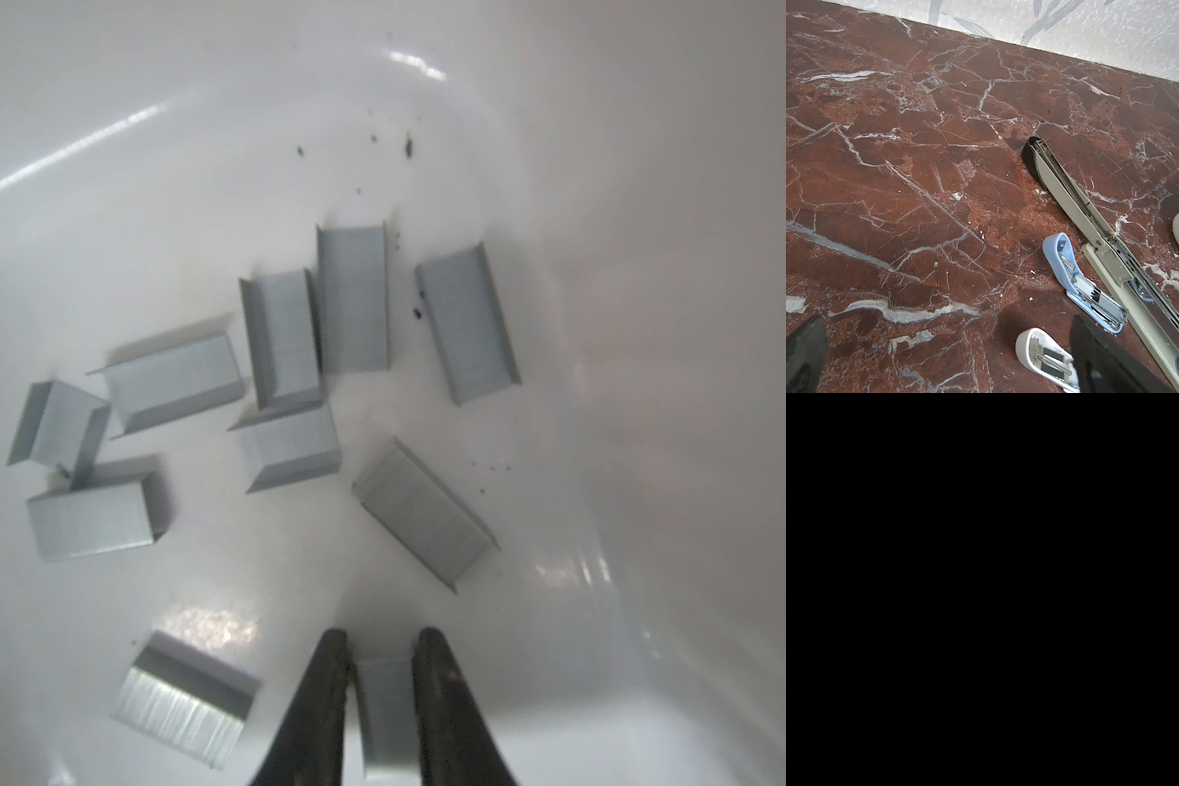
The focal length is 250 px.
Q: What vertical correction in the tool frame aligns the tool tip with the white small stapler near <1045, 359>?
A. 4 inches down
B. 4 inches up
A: A.
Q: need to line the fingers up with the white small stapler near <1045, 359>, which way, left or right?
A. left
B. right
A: B.
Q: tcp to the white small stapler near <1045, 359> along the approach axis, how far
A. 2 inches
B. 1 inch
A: A.
